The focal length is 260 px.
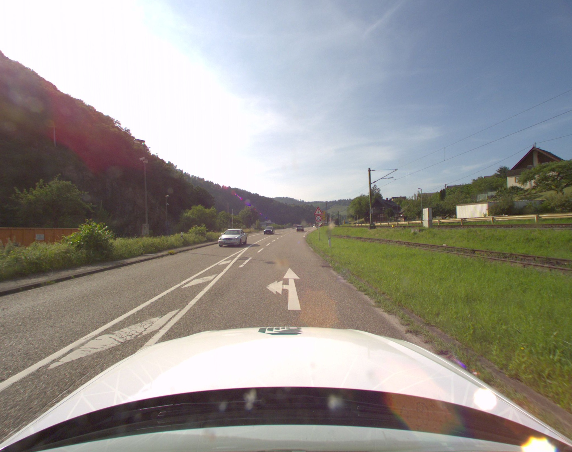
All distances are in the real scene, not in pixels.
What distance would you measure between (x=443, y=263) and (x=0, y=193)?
10442cm

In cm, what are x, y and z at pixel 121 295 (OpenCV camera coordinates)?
(-360, 148, 560)

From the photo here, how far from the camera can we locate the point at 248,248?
1724cm

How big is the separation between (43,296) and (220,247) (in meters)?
13.5

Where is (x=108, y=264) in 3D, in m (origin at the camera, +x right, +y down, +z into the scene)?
(-6.65, 1.41, 9.57)

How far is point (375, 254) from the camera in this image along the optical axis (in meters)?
11.4

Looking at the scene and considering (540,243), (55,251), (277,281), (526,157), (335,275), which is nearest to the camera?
(277,281)

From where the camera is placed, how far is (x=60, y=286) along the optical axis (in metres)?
6.41

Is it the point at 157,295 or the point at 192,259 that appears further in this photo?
the point at 192,259

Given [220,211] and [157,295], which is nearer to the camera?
[157,295]

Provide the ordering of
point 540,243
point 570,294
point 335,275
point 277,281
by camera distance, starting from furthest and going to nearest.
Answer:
point 540,243, point 335,275, point 277,281, point 570,294

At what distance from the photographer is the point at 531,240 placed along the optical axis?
38.6ft

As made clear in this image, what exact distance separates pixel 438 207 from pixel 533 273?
50.3 meters

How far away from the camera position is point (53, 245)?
9461 millimetres

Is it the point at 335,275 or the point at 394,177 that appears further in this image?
the point at 394,177

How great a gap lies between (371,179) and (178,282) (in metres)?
31.3

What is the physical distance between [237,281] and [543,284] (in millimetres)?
6419

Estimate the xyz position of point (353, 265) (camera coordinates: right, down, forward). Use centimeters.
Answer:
(215, 125, 849)

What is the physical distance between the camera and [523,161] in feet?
218

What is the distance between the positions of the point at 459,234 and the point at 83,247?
1970 cm

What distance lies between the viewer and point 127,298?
5392 millimetres

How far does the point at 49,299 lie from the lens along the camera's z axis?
521 cm

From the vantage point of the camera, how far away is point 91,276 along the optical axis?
7.67m
